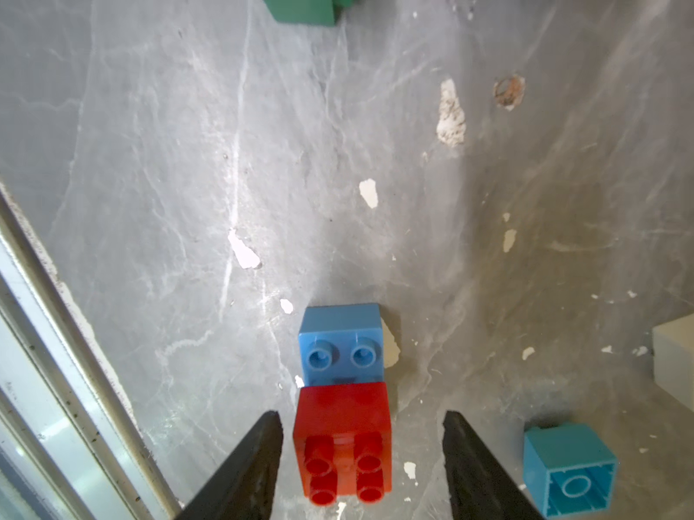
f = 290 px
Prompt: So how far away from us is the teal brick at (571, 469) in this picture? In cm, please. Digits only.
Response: 12.9

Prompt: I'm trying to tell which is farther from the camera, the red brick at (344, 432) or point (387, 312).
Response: point (387, 312)

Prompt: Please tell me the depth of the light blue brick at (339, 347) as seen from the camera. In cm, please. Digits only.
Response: 11.1

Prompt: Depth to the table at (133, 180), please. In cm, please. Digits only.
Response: 11.0

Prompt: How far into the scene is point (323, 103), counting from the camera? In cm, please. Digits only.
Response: 10.2

